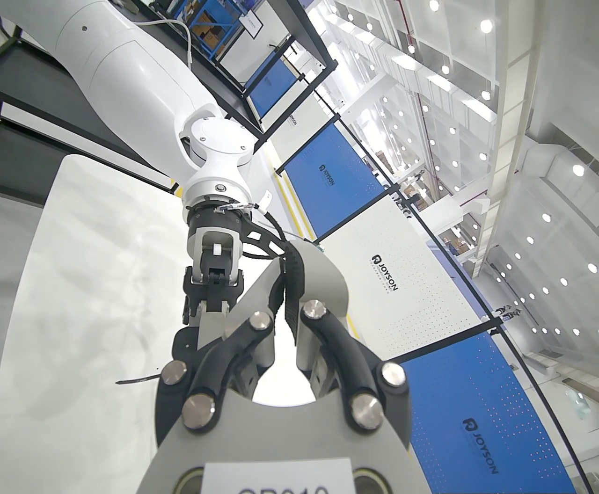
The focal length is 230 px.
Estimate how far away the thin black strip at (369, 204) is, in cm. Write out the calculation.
Real span ~ 62.2 cm
Opposite edges: (317, 238), (400, 185)
Span in pixels = sqrt((400 - 317)**2 + (238 - 185)**2) = 98 px
Distance from the camera = focal length * real span / span in pixels = 230 * 62.2 / 98 = 146.0 cm
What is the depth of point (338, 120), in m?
1.763
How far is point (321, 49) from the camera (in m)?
0.623
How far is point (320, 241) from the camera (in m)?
1.587
